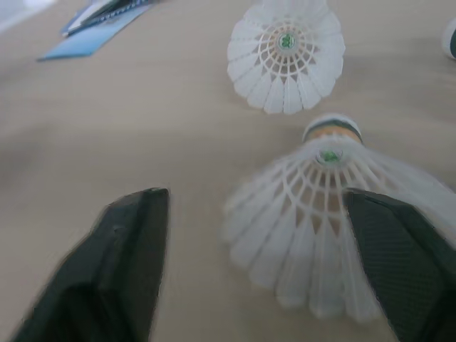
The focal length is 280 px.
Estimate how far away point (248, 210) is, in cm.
12.5
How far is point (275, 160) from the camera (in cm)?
14.0
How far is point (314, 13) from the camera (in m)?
0.146
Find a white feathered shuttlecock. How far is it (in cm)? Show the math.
Pixel: (287, 46)
Opposite edges: (228, 57), (342, 57)
Size in the image = 342 - 228 = 114 px
Real size ≈ 6.5 cm
Depth = focal length * real size / size in the image = 280 * 6.5 / 114 = 16.0 cm
